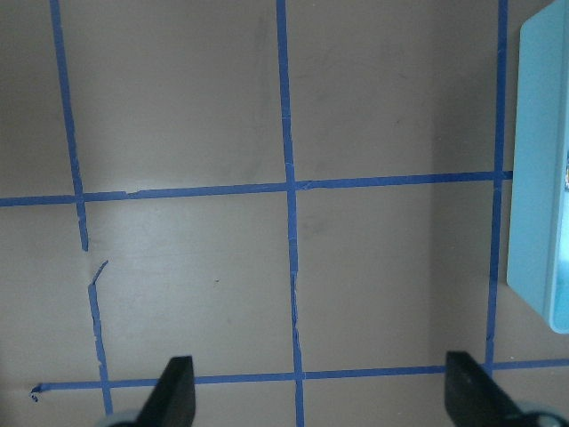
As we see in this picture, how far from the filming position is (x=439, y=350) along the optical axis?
0.515 metres

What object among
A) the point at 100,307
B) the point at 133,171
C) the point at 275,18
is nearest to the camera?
the point at 275,18

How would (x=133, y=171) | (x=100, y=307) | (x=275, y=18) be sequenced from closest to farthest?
(x=275, y=18) → (x=133, y=171) → (x=100, y=307)

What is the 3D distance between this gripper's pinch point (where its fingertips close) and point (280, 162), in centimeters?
33.4

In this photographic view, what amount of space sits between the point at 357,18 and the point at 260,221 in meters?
0.249

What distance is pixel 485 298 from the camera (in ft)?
1.650

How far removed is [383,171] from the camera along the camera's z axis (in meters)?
0.474

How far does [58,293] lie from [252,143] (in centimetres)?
30.1

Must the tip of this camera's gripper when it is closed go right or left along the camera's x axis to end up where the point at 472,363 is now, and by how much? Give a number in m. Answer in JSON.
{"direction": "right", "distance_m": 0.049}

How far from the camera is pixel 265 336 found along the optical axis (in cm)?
51.2

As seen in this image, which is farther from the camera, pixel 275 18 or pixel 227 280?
pixel 227 280

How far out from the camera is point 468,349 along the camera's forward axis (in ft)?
1.690

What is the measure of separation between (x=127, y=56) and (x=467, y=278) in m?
0.470

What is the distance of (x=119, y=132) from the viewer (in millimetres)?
465

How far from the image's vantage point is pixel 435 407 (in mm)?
530

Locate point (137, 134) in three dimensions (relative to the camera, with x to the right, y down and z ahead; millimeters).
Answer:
(-173, -86, 466)

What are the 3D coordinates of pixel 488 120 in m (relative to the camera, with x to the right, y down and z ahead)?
(0.225, -0.102, 0.464)

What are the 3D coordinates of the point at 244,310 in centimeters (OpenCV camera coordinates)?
(-5.5, 12.2, 50.5)

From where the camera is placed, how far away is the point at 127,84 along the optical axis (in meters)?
0.456

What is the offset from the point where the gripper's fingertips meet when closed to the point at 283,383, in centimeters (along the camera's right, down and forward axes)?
(-1.9, 16.1, 36.4)

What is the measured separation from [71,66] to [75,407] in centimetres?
42.4

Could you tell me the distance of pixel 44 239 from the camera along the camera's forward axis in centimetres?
48.9

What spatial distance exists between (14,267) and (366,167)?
0.438 meters

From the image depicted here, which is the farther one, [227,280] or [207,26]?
[227,280]

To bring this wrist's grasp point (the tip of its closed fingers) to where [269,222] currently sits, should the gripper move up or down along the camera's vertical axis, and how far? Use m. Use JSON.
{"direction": "up", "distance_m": 0.046}

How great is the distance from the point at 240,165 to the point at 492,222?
304mm

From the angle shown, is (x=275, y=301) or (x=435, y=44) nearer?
(x=435, y=44)
